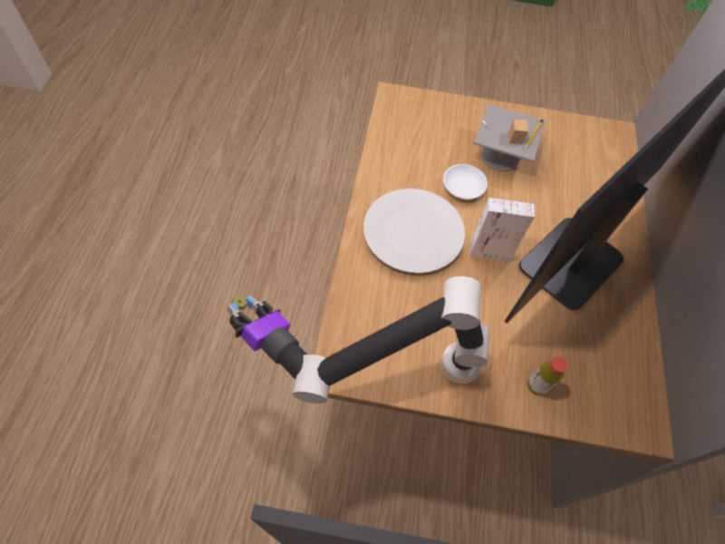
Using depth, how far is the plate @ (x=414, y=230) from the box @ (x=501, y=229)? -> 0.2 metres
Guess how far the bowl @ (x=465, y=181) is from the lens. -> 1.4 metres
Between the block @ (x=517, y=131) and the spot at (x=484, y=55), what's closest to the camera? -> the block @ (x=517, y=131)
